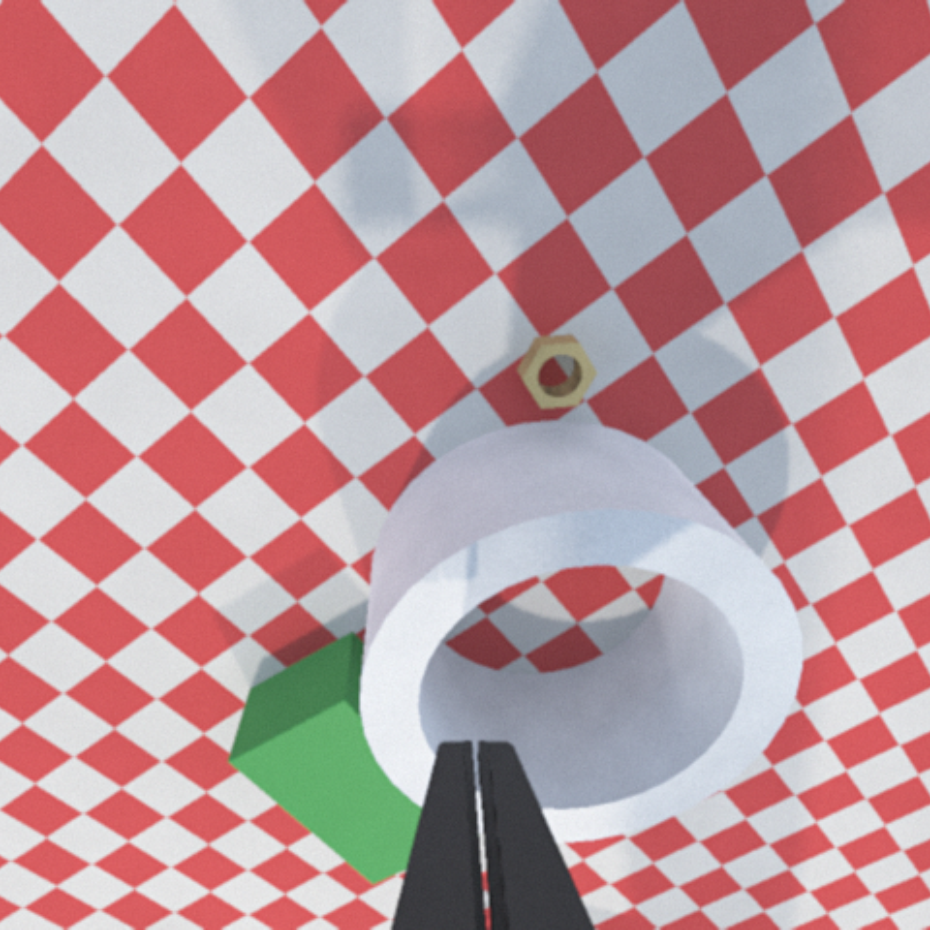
how far ahead along the gripper direction is the nut
A rough figure will do. Roughly 0.07 m
Is the gripper to the left of the nut in the image? Yes
How far left or right should I steer the arm to line up with the block? A rough figure will do. Left: 0.04 m
Robot, how far forward along the approach axis is the block from your fingertips? A rough figure will do. Roughly 0.04 m
By how much should the gripper move forward to bring its tips level with the roll of tape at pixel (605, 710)? A rough figure will do. Roughly 0.05 m
how far from the spot at pixel (392, 247) are the gripper tips right now
A rough figure will do. Roughly 0.11 m
